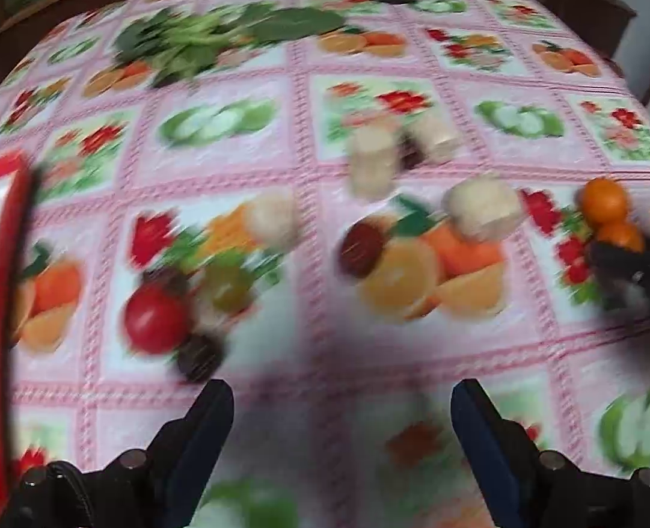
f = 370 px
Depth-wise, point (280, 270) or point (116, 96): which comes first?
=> point (280, 270)
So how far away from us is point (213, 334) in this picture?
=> 16.8 cm
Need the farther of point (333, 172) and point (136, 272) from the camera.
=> point (333, 172)
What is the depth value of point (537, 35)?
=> 33.7 cm
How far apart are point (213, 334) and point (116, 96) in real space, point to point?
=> 25.8 cm
